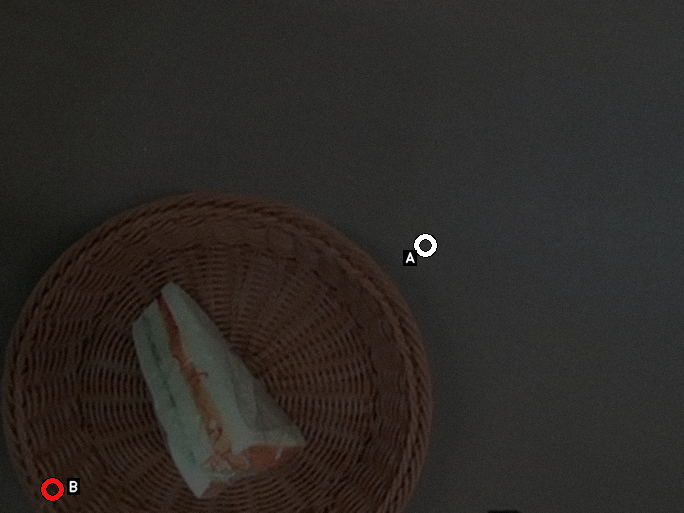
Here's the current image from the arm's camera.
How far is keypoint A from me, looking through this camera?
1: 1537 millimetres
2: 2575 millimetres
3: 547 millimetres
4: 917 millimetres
3: 547 millimetres
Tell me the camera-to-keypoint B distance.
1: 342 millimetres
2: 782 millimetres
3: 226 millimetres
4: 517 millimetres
4: 517 millimetres
